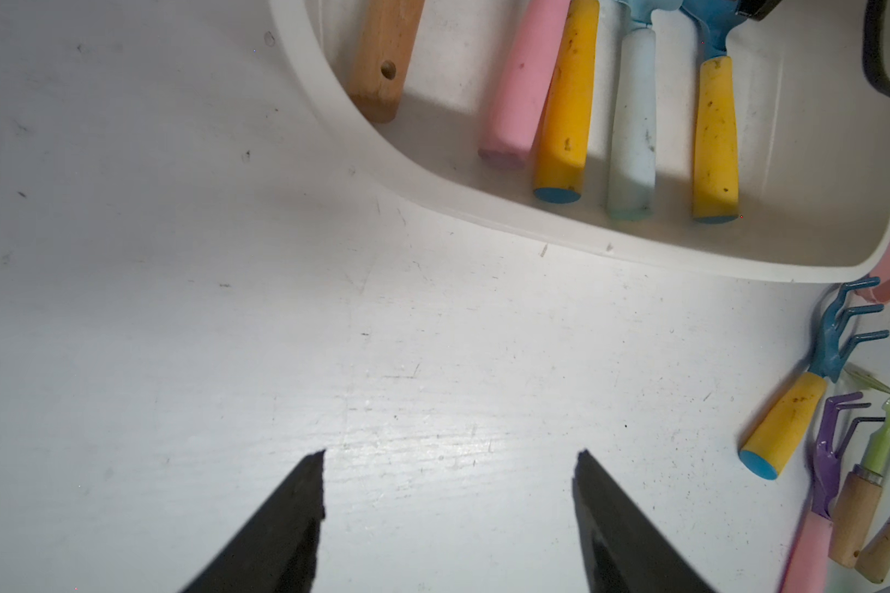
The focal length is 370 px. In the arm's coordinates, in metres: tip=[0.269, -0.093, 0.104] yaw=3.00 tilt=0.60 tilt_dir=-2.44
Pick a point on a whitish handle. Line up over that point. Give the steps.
Whitish handle: at (631, 182)
Going straight down, the gripper lands at: (370, 365)
Error right in the picture ≈ 0.145 m
Error up in the picture ≈ 0.088 m
Picture right, in the arm's axes = (cos(yaw), sin(yaw)) = (cos(3.00), sin(3.00)) = (-0.990, 0.141)
Picture up, in the arm's axes = (-sin(yaw), cos(yaw)) = (-0.141, -0.990)
Move = error right · picture right + error up · picture up = 0.145 · (-0.990, 0.141) + 0.088 · (-0.141, -0.990) = (-0.156, -0.067) m
Goal = tip + move = (0.269, -0.093) + (-0.156, -0.067) = (0.113, -0.160) m
Length of the move = √((-0.156)² + (-0.067)²) = 0.170 m
Lined up before the move (within 0.02 m)? 0.170 ≥ 0.02, so no
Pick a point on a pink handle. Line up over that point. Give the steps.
Pink handle: at (511, 126)
Going straight down, the gripper lands at: (370, 365)
Error right in the picture ≈ 0.065 m
Error up in the picture ≈ 0.109 m
Picture right, in the arm's axes = (cos(yaw), sin(yaw)) = (cos(3.00), sin(3.00)) = (-0.990, 0.141)
Picture up, in the arm's axes = (-sin(yaw), cos(yaw)) = (-0.141, -0.990)
Move = error right · picture right + error up · picture up = 0.065 · (-0.990, 0.141) + 0.109 · (-0.141, -0.990) = (-0.080, -0.099) m
Goal = tip + move = (0.269, -0.093) + (-0.080, -0.099) = (0.189, -0.192) m
Length of the move = √((-0.080)² + (-0.099)²) = 0.127 m
Lined up before the move (within 0.02 m)? 0.127 ≥ 0.02, so no
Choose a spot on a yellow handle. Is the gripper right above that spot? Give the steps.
Yellow handle: at (714, 205)
Going straight down, the gripper lands at: (370, 365)
Error right in the picture ≈ 0.221 m
Error up in the picture ≈ 0.079 m
Picture right, in the arm's axes = (cos(yaw), sin(yaw)) = (cos(3.00), sin(3.00)) = (-0.990, 0.141)
Picture up, in the arm's axes = (-sin(yaw), cos(yaw)) = (-0.141, -0.990)
Move = error right · picture right + error up · picture up = 0.221 · (-0.990, 0.141) + 0.079 · (-0.141, -0.990) = (-0.230, -0.047) m
Goal = tip + move = (0.269, -0.093) + (-0.230, -0.047) = (0.039, -0.140) m
Length of the move = √((-0.230)² + (-0.047)²) = 0.235 m
Lined up (within 0.02 m)? 0.235 ≥ 0.02, so no
